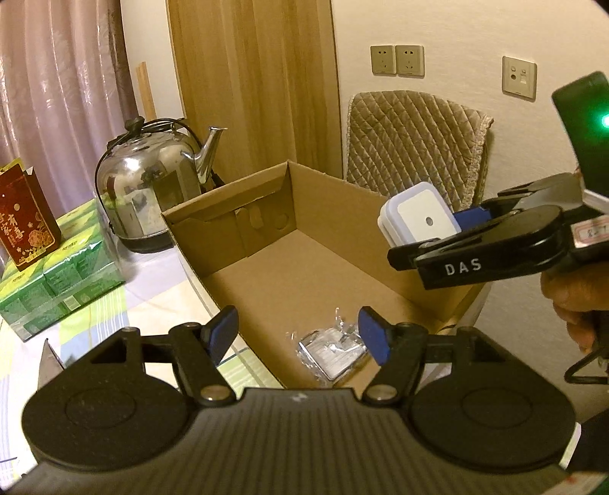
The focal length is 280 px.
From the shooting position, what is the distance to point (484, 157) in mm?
526

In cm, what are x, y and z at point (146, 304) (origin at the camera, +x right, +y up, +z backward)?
(-23.3, -9.4, -38.1)

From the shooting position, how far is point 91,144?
3.329 feet

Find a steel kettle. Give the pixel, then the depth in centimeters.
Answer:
(152, 190), 46.1 centimeters

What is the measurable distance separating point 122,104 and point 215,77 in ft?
2.712

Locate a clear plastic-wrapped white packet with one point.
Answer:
(329,352)

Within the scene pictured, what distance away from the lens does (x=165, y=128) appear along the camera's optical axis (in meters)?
0.472

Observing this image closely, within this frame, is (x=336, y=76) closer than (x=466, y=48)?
No

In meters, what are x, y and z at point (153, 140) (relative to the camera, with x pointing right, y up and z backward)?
(-0.272, 0.190, -0.455)

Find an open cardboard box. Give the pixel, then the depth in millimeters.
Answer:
(335, 274), 402 millimeters

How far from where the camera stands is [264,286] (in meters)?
0.394

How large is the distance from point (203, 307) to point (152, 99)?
773mm

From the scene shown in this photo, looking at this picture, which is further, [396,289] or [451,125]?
[451,125]

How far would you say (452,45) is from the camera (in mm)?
473

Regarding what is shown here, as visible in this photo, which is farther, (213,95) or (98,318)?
(213,95)

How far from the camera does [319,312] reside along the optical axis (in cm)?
34.9

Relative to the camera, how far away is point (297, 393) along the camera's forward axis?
6.1 centimetres

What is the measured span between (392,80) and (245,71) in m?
0.390

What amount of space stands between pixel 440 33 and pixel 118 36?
130.2 cm

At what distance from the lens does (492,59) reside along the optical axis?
41.7 centimetres

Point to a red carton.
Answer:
(24,224)

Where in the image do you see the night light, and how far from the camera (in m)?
(420,217), 0.211 m
